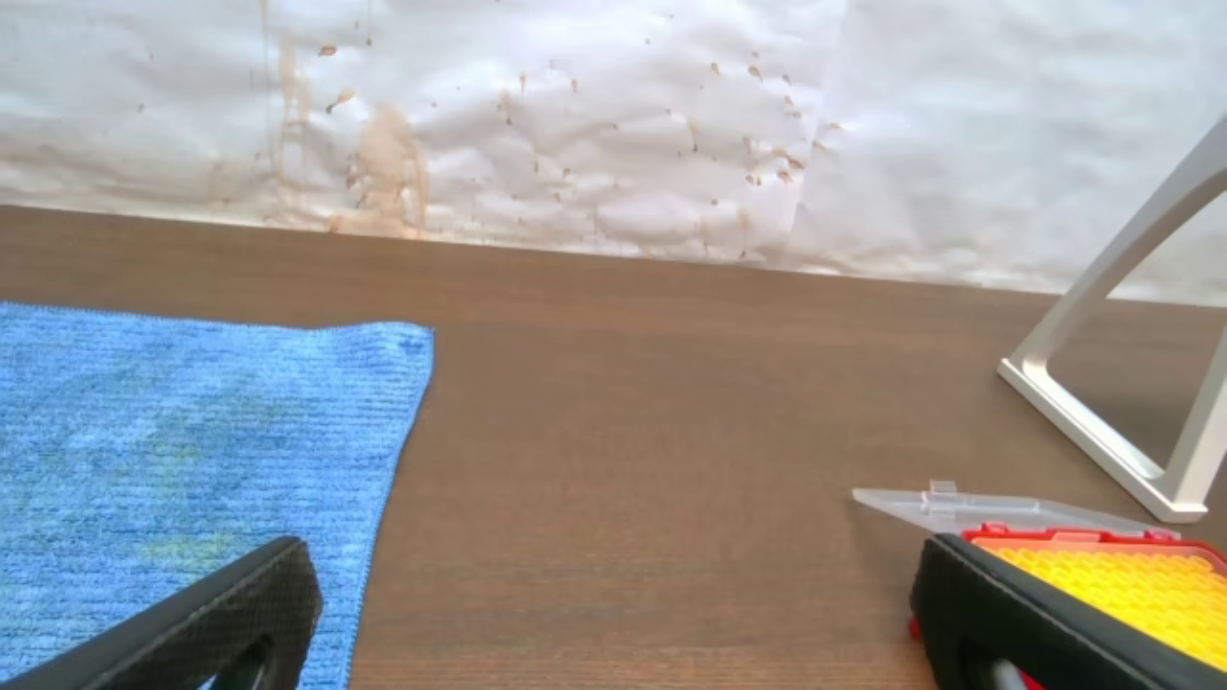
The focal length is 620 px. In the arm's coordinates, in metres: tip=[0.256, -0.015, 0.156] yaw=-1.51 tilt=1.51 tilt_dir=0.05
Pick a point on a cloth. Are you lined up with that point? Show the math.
Cloth: pixel (202, 437)
Spot straight below the gripper: below the picture
Error right in the picture: about -0.206 m
Error up in the picture: about 0.184 m
Picture right, in the arm's axes = (cos(yaw), sin(yaw)) = (cos(-1.51), sin(-1.51)) = (0.061, -0.998)
Picture up, in the arm's axes = (-sin(yaw), cos(yaw)) = (0.998, 0.061)
Move = error right * picture right + error up * picture up = -0.206 * (0.061, -0.998) + 0.184 * (0.998, 0.061) = (0.171, 0.217) m
Target = tip + move = (0.256, -0.015) + (0.171, 0.217) = (0.427, 0.202) m
Distance to move = sqrt(0.171^2 + 0.217^2) = 0.276 m
Lined up (within 0.02 m)? 0.276 >= 0.02, so no
